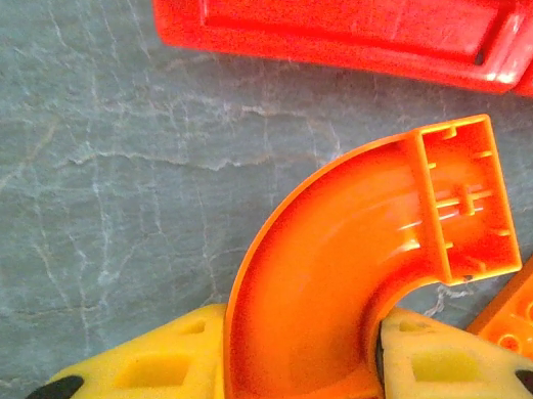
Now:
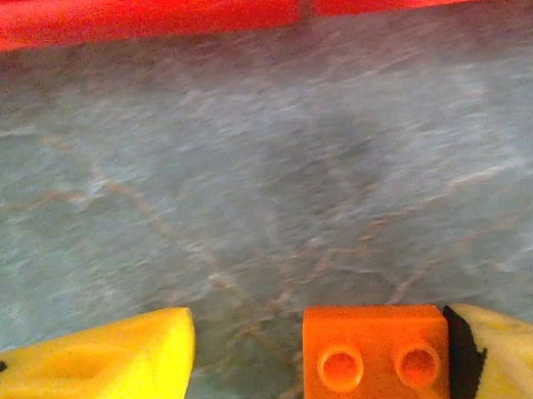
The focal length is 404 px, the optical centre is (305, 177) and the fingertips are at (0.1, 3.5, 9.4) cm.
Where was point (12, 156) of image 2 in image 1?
[287, 126]
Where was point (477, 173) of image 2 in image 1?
out of view
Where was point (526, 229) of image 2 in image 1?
out of view
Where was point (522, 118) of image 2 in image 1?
out of view
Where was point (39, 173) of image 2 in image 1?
[302, 140]
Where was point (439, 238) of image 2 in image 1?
[529, 232]
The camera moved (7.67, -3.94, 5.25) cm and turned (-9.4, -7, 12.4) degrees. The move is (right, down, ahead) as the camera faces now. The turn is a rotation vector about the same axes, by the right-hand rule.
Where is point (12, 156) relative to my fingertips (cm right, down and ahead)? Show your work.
Match in image 1: (287, 126)
Lens distortion: small
With the camera's turn undone = (287, 126) rotated by (9.4, 7, -12.4) degrees = (318, 57)
Parallax in x = 318 − 12 = 306 px
Pixels from centre = 318 − 305 = 13 px
Depth = (focal length × move right − pixels from centre × move ahead) / parallax = (404 × 7.67 − 13 × 5.25) / 306 = (3098.68 − 68.25) / 306 = 3030.43 / 306 = 9.9 cm
Right of the camera = (x − centre x) × depth / focal length = (12 − 305) × 9.9 / 404 = -7.2 cm
Down from the camera = (y − centre y) × depth / focal length = (156 − 177) × 9.9 / 404 = -0.5 cm
Offset = (right, down, depth) − fingertips = (-7.2, -0.5, 9.9) − (0.1, 3.5, 9.4) = (-7.3, -4.0, 0.5) cm
Would closing now pinch that exact spot? no
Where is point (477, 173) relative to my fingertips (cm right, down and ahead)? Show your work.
Match in image 1: out of view, so can't triangulate
Estimated depth ≈ 9.4 cm
Right of the camera = (x − centre x) × depth / focal length = (477 − 305) × 9.4 / 404 = 4.0 cm
Down from the camera = (y − centre y) × depth / focal length = (173 − 177) × 9.4 / 404 = -0.1 cm
Offset = (right, down, depth) − fingertips = (4.0, -0.1, 9.4) − (0.1, 3.5, 9.4) = (3.9, -3.6, 0.0) cm
Would closing now pinch that exact spot? no
